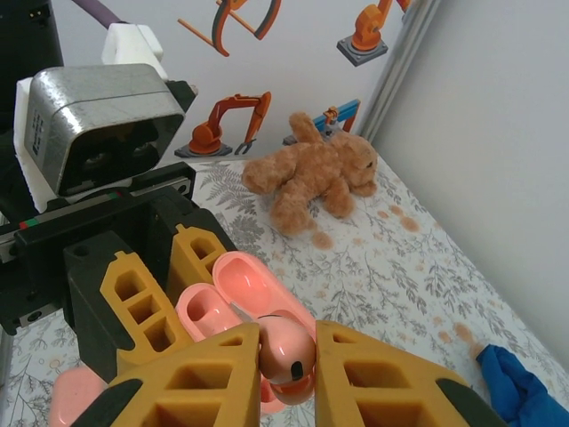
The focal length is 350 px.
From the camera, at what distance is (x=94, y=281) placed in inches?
5.21

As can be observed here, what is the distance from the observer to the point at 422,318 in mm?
536

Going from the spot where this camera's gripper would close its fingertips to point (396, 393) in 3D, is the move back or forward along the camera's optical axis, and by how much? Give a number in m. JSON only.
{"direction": "back", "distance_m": 0.034}

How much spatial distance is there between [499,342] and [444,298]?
99 mm

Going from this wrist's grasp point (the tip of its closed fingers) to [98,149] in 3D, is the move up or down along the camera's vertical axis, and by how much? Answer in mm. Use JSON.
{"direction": "up", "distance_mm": 54}

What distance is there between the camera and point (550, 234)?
56.3 centimetres

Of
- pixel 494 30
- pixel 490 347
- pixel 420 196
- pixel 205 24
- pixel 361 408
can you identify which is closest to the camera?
pixel 361 408

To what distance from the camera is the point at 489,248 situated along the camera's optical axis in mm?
662

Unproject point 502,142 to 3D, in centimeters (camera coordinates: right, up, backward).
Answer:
(38.7, 12.5, -61.9)

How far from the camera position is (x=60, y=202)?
0.149 m

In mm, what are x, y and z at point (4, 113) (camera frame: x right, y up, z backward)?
(-134, 47, -166)

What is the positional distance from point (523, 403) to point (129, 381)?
1.718ft

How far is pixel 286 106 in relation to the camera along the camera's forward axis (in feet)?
2.472

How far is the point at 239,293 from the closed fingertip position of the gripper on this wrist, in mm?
58

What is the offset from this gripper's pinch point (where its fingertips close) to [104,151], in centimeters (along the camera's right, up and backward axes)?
(-6.0, 5.4, -2.1)

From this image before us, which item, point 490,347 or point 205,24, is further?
point 205,24

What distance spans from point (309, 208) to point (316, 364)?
0.570 m

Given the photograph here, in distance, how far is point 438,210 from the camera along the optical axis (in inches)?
29.93

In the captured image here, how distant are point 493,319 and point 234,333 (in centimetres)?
61.5

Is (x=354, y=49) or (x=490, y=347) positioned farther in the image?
(x=354, y=49)

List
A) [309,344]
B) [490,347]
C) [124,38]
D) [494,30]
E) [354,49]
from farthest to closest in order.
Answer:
[354,49] → [494,30] → [490,347] → [124,38] → [309,344]

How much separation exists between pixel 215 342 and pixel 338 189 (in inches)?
23.01

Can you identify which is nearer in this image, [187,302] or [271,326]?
[271,326]

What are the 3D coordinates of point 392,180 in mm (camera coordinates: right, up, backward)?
(240, 73, -785)

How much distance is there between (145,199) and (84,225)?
3.0cm

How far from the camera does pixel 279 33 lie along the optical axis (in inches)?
24.80

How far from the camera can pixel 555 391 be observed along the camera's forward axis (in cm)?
49.8
